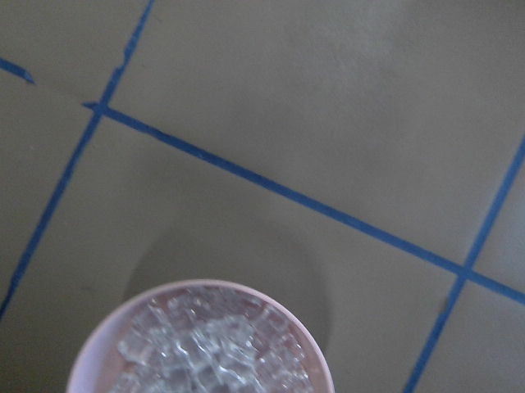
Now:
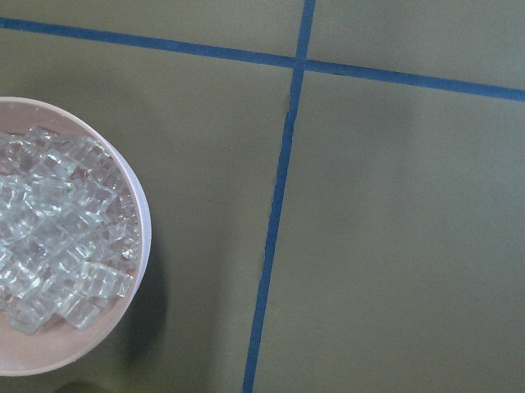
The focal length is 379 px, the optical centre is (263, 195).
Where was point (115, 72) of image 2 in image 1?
[293, 229]
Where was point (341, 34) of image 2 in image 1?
[508, 258]
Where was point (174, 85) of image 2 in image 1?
[344, 257]
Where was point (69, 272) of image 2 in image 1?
out of view
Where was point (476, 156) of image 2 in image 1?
out of view
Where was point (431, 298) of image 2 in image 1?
out of view
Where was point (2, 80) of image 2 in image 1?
[183, 203]
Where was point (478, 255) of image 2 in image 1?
out of view
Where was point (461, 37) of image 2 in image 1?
out of view
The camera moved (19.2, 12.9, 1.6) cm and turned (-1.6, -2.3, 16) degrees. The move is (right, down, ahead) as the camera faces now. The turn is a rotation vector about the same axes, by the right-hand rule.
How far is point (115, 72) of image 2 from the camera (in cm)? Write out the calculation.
In image 1: (293, 229)
Lens distortion: small
Corrected for the turn = (293, 229) rotated by (1.6, 2.3, -16) degrees = (315, 207)
Disparity in x = 315 - 115 = 200 px
Pixels from centre = 315 - 263 = 52 px
Depth = (focal length * move right - pixels from centre * move ahead) / disparity = (379 * 19.2 - 52 * 1.6) / 200 = (7276.8 - 83.2) / 200 = 7193.6 / 200 = 36.0 cm
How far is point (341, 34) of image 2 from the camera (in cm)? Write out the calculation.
In image 1: (508, 258)
Lens distortion: small
Corrected for the turn = (508, 258) rotated by (1.6, 2.3, -16) degrees = (536, 175)
Disparity in x = 536 - 341 = 195 px
Pixels from centre = 536 - 263 = 273 px
Depth = (focal length * move right - pixels from centre * move ahead) / disparity = (379 * 19.2 - 273 * 1.6) / 195 = (7276.8 - 436.8) / 195 = 6840 / 195 = 35.1 cm
